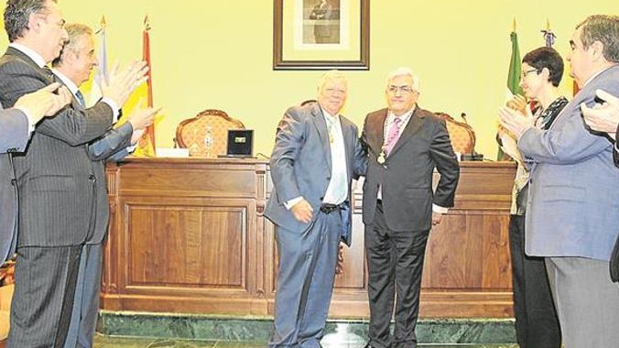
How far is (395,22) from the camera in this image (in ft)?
20.1

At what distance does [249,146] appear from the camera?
4.87 meters

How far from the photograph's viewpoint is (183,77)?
6258mm

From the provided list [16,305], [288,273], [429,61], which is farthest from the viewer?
[429,61]

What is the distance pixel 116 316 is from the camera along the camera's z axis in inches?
183

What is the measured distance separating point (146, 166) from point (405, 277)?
5.79ft

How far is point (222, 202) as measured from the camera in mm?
4602

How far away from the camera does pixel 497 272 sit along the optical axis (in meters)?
4.49

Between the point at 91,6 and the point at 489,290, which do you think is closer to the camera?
the point at 489,290

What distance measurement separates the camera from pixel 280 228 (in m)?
4.00

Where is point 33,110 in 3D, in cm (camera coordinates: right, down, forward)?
(-83, -19, 230)

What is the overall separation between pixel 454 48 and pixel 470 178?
1916mm

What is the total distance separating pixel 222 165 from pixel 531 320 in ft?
7.07

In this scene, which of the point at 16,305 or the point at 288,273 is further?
the point at 288,273

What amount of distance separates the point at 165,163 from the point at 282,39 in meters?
1.95

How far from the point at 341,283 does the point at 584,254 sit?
2247 mm

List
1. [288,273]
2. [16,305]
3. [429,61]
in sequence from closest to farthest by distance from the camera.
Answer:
1. [16,305]
2. [288,273]
3. [429,61]

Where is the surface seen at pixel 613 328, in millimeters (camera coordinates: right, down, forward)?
(1013, 513, 2461)

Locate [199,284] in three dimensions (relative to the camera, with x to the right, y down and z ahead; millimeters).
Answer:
(-672, 673, 4609)

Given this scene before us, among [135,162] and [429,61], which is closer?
[135,162]

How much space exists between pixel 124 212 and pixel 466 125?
8.47ft

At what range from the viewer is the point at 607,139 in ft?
8.21

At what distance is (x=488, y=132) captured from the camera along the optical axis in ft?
20.0
